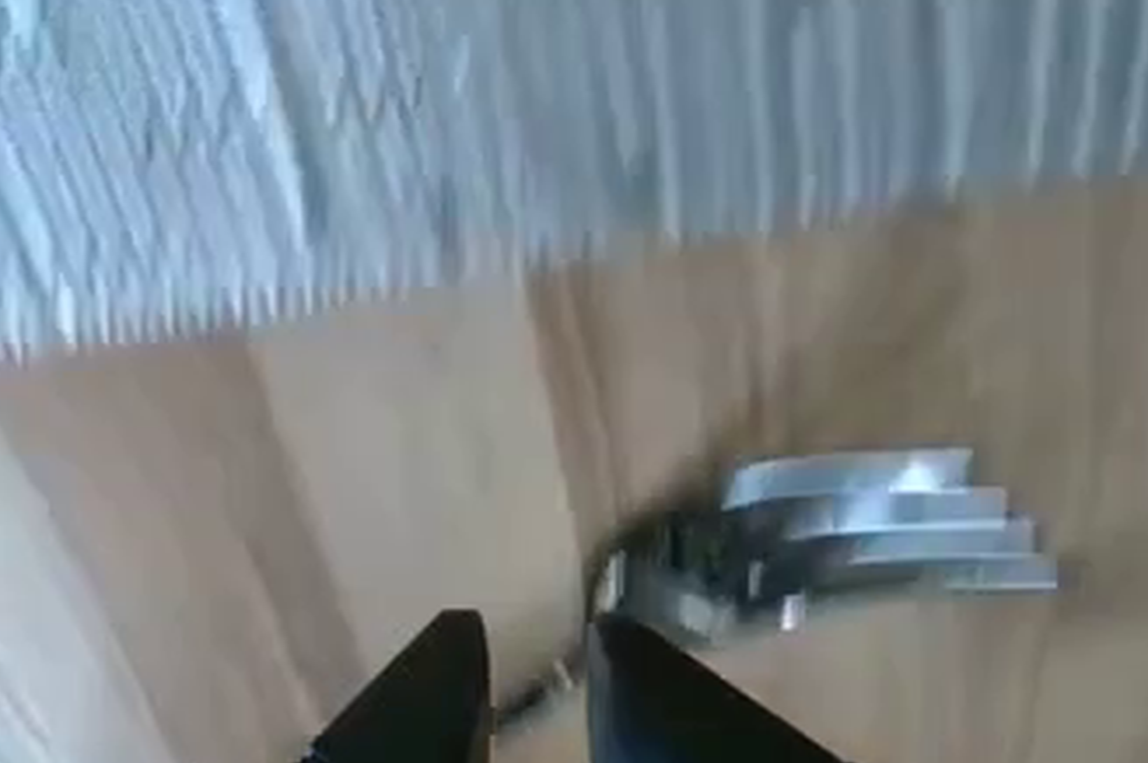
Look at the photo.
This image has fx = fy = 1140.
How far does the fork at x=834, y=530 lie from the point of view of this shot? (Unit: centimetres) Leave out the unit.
15.6
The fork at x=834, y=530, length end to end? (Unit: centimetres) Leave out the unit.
5.6
